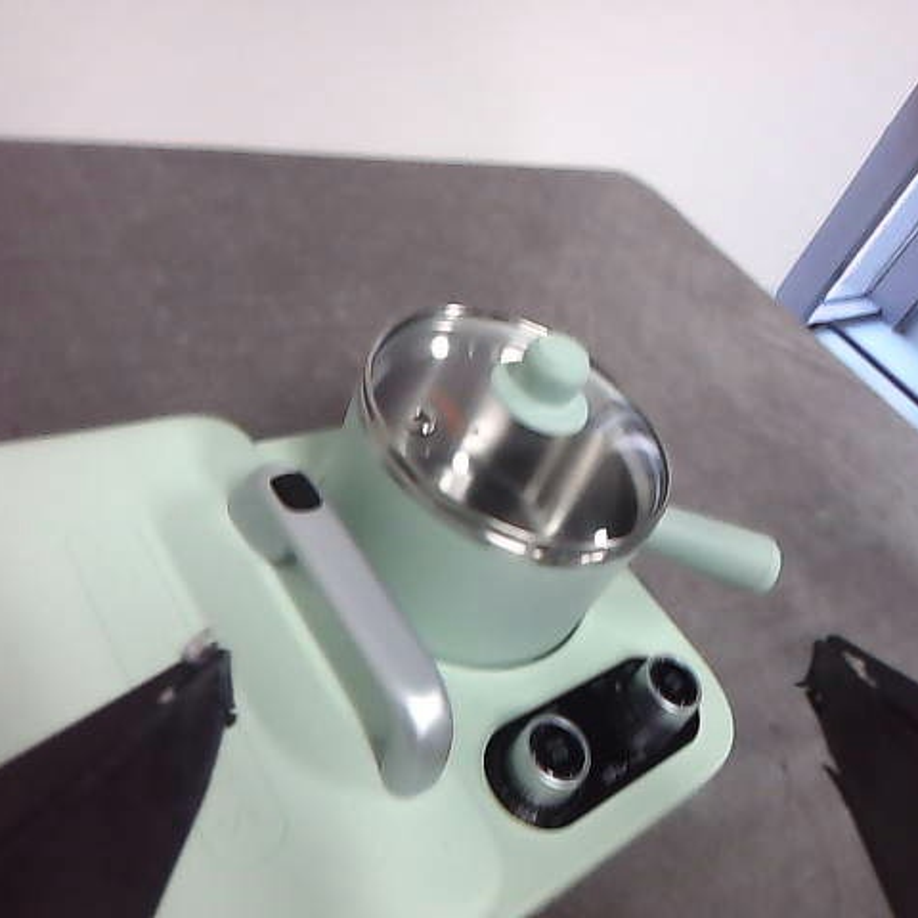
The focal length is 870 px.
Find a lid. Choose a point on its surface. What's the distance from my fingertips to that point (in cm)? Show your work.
Where the fingertips would meet: pixel (529, 668), depth: about 12.3 cm
Lid: pixel (494, 415), depth: about 39.0 cm
Ahead = object depth - fingertip depth = 39.0 - 12.3 = 26.7 cm
Right of the fingertips: about -1.4 cm
Down from the fingertips: about -5.0 cm
Distance = sqrt(ahead^2 + right^2 + down^2) = sqrt(26.7^2 + (-1.4)^2 + (-5.0)^2) = 27.2 cm
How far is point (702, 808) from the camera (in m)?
0.480
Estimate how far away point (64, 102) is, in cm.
65.4
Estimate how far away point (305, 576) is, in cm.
35.5
